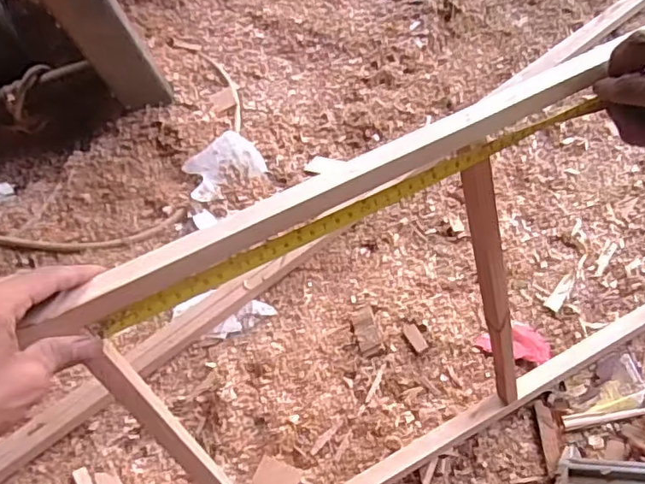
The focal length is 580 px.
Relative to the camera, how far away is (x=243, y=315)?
803 millimetres

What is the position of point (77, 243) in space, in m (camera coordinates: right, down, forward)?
(-0.344, 0.005, 0.903)

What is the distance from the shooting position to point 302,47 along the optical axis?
105.8cm

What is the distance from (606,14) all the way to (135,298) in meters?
0.934

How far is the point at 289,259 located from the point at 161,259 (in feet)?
1.372

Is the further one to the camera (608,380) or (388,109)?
(388,109)

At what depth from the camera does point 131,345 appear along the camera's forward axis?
80.8cm

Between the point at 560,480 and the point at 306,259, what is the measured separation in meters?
0.440

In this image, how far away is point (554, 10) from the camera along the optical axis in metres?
1.012

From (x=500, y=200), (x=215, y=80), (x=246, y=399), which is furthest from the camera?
(x=215, y=80)

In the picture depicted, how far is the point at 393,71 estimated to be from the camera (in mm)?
987

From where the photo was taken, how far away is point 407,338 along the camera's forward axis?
0.722 meters

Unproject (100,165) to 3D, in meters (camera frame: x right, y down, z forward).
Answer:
(-0.328, -0.113, 0.954)

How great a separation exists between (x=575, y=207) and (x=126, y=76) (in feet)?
2.258

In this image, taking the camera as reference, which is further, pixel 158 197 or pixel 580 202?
pixel 158 197

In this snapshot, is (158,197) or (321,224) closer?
(321,224)

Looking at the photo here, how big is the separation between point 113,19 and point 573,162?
0.682m

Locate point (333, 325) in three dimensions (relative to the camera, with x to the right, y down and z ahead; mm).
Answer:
(19, 112, 770)

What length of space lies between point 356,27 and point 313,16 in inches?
3.45

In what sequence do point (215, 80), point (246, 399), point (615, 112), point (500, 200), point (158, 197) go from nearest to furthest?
point (615, 112) → point (246, 399) → point (500, 200) → point (158, 197) → point (215, 80)

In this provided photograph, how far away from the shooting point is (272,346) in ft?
2.529

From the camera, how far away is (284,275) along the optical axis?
0.816 m

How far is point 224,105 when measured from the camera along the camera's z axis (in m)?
0.989
